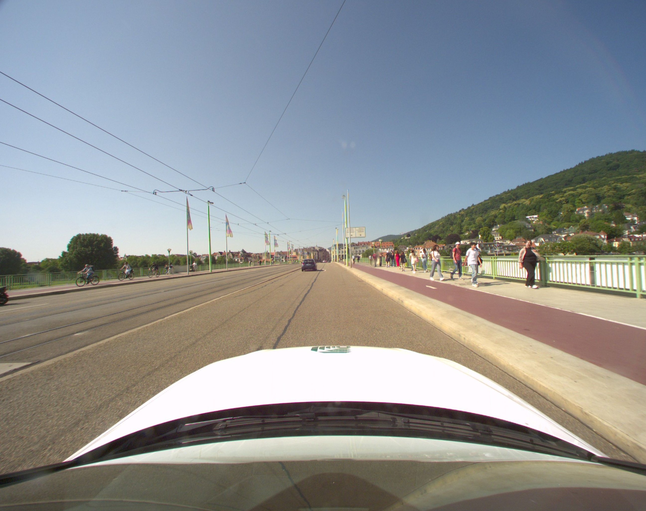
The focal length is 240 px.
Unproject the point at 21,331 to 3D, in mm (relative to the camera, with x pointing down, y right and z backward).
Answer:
(1733, -6959, -5498)

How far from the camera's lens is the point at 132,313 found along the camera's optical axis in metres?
7.05

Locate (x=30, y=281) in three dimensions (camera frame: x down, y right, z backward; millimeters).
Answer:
(2056, -22572, -18374)

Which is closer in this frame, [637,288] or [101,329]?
[101,329]

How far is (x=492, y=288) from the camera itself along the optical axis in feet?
26.4

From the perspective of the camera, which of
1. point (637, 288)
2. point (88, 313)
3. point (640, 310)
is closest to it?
point (640, 310)

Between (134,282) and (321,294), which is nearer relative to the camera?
(321,294)

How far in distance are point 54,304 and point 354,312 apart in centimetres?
1228

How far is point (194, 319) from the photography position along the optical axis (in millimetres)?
6139

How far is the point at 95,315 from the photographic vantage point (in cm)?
701

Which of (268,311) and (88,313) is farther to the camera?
(88,313)

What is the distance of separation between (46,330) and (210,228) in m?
33.8

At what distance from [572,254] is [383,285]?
617 cm

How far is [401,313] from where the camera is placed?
247 inches

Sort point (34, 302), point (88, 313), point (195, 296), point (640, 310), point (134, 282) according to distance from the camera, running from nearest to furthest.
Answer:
point (640, 310) → point (88, 313) → point (195, 296) → point (34, 302) → point (134, 282)

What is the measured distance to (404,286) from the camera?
32.4ft

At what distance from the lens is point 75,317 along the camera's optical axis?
675cm

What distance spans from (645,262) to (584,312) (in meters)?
2.81

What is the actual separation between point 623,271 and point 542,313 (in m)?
3.60

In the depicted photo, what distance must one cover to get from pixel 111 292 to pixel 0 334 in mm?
9945

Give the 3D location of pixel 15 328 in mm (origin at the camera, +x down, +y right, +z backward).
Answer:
(1760, -7492, -5804)

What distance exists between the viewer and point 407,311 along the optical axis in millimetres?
6431

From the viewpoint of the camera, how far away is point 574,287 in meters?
7.65
